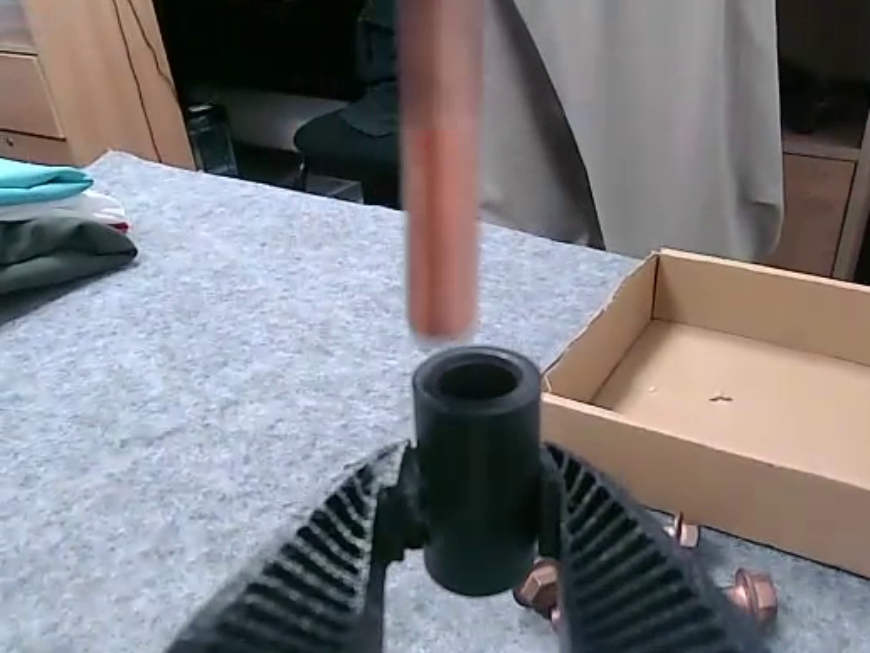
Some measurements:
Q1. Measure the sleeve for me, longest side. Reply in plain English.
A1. A ruler laid along the sleeve would read about 0.042 meters.

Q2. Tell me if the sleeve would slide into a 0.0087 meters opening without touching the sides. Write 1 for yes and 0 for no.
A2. 0

